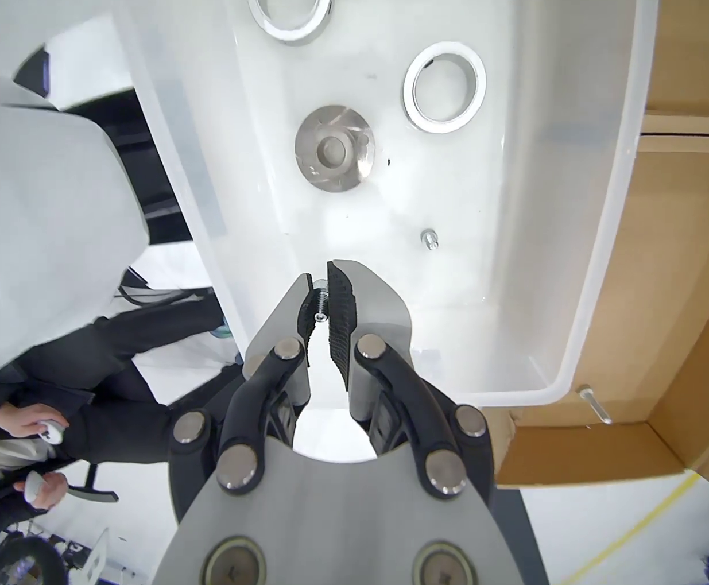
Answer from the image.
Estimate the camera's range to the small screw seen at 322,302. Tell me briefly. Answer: Estimated at 123 mm.
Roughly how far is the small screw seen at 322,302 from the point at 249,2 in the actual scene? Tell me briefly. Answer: That's roughly 179 mm.
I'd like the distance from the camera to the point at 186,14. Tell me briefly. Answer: 125 mm or so.
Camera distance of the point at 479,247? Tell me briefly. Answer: Looks like 222 mm.
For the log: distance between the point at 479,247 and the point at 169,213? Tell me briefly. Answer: About 694 mm.
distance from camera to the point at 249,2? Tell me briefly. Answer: The camera is 141 mm from the point at 249,2.
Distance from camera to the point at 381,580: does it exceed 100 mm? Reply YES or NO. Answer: NO.
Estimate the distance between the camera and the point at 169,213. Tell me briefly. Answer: Around 627 mm.
